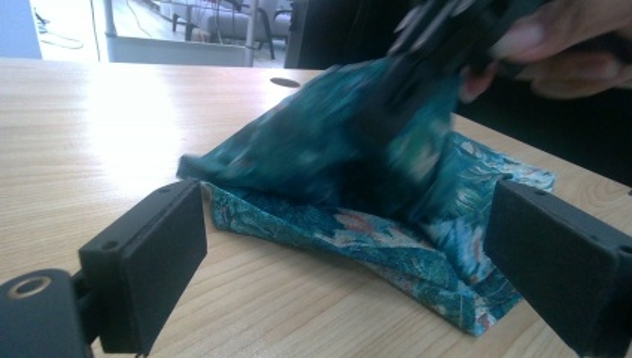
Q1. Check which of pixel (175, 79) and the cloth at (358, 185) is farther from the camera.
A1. pixel (175, 79)

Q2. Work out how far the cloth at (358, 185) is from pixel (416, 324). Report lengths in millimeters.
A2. 85

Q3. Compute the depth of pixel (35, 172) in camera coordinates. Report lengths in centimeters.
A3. 20.1

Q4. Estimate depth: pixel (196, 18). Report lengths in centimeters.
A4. 204.9

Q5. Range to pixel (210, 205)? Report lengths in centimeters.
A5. 19.5

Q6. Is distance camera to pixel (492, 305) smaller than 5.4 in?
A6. No.

